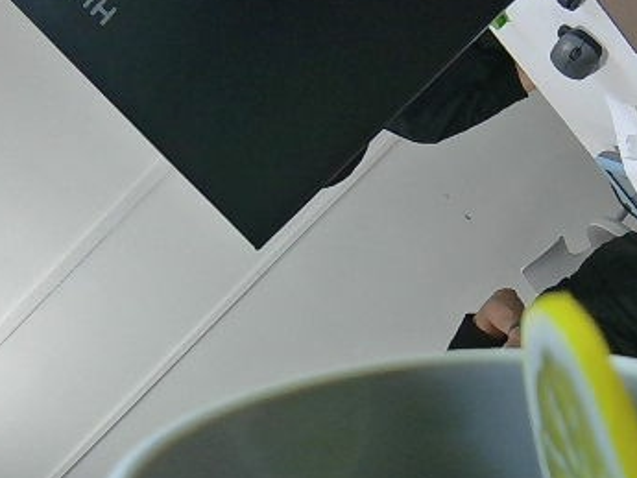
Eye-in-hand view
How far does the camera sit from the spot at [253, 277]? 2.72 m, roughly.
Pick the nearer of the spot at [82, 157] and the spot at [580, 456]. Should be the spot at [580, 456].
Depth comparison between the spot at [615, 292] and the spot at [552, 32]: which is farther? Looks like the spot at [615, 292].
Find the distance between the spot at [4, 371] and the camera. Estimated at 2.69 m.
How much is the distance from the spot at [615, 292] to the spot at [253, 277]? About 1.21 m apart.
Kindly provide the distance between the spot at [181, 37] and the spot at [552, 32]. About 0.64 m.
